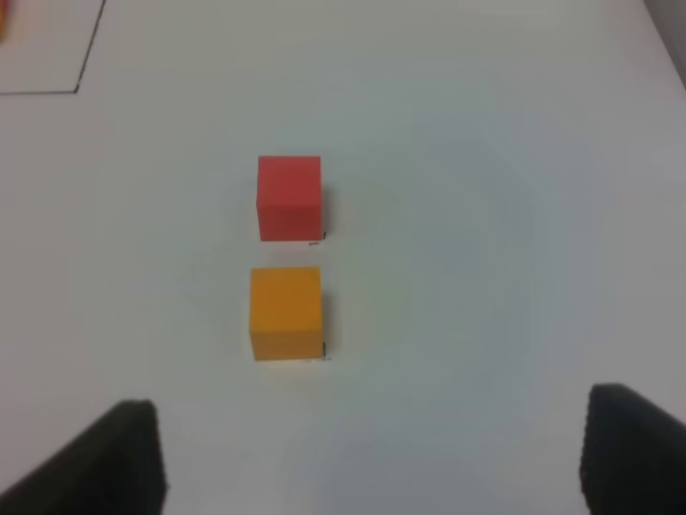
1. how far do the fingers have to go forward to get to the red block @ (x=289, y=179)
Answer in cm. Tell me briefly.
It's 30.8 centimeters.
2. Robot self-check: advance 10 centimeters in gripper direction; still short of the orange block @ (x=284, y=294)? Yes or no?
Yes.
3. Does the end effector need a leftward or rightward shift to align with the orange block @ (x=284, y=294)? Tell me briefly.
Left!
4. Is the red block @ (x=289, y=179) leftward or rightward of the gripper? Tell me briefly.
From what I can see, left.
